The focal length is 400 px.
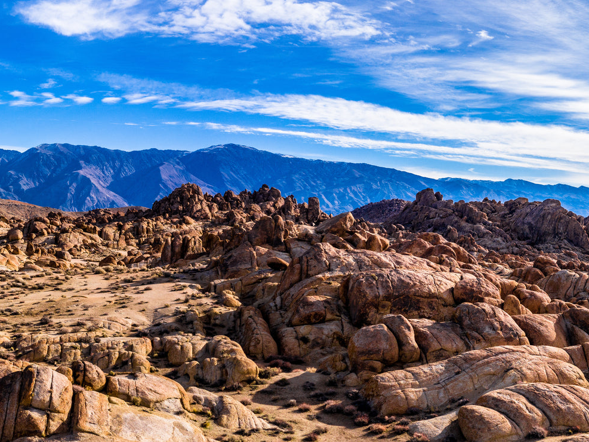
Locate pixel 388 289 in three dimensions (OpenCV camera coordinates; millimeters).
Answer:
(8481, 6274, 36621)

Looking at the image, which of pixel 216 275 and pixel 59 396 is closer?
pixel 59 396

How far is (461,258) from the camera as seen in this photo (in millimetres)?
67037

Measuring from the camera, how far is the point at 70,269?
66104mm

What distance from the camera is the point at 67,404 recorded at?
16.2 meters

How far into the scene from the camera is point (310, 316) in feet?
120

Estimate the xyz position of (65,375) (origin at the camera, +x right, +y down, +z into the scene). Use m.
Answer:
(-10.54, 7.13, 18.59)

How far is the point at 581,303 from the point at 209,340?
128 ft

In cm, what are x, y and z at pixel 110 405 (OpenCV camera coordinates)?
(-817, 822, 1792)

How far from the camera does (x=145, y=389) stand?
67.1 feet

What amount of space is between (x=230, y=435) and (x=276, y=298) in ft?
76.6

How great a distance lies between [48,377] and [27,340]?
18201mm

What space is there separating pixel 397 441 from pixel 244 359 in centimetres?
1293

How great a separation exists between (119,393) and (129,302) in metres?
27.6

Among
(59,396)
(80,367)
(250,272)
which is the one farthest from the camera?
(250,272)

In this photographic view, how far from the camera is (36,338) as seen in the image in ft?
103

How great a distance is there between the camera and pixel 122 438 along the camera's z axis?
1642cm

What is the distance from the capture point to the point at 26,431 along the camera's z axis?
15.2 metres

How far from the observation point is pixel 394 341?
94.8 feet

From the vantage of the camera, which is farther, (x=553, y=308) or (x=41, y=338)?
(x=553, y=308)

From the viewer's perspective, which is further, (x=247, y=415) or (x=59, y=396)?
(x=247, y=415)

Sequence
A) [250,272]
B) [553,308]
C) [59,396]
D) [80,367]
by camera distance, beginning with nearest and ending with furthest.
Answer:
1. [59,396]
2. [80,367]
3. [553,308]
4. [250,272]

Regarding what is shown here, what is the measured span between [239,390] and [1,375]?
1486 cm
